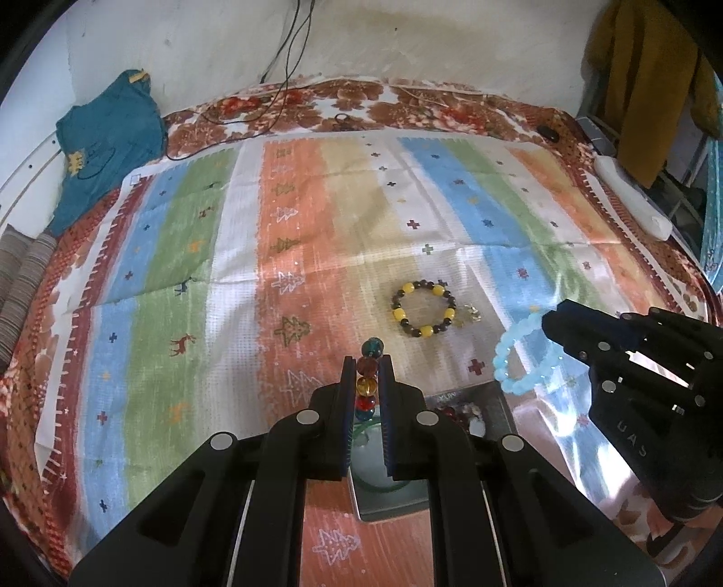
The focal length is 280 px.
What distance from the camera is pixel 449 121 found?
685mm

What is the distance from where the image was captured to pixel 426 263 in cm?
36.5

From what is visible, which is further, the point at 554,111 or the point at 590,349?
the point at 554,111

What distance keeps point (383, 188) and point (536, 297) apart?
1.010 feet

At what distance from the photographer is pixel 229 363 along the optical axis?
0.874 feet

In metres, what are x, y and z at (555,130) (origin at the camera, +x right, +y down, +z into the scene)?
(0.719, -0.638, 0.727)

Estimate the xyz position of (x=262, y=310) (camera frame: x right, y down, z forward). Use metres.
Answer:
(-0.121, 0.015, 0.310)

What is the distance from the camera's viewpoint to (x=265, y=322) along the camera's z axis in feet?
0.991

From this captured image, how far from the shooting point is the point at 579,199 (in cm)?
56.0

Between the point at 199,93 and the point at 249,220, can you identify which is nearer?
the point at 249,220

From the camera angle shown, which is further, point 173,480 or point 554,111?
point 554,111

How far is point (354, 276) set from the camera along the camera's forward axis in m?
0.349

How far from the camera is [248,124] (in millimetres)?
596

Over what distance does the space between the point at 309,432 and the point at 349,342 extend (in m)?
0.231

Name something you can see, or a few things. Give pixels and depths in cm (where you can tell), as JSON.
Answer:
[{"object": "teal garment", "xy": [109, 136]}, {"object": "yellow-and-dark bead bracelet", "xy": [424, 309]}, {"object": "multicoloured bead bracelet", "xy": [367, 375]}, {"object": "striped cloth", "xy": [226, 226], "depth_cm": 38.2}, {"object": "metal tray", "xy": [389, 501], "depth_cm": 20.4}]

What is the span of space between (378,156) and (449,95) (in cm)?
50.6

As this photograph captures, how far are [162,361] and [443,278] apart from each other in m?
0.369

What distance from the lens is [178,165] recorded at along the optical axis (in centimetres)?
50.0
